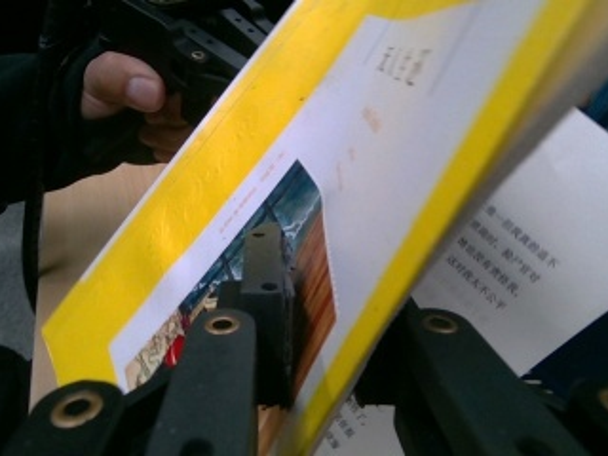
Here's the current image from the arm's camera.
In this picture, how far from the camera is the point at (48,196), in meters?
approximately 0.419 meters

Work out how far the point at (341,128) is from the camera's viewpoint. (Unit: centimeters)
approximately 12.7 centimeters

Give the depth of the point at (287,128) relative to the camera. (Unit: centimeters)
approximately 14.2 centimeters

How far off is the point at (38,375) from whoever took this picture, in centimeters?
approximately 24.9 centimeters

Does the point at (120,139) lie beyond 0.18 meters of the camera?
yes

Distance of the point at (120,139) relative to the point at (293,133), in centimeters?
approximately 15.4 centimeters

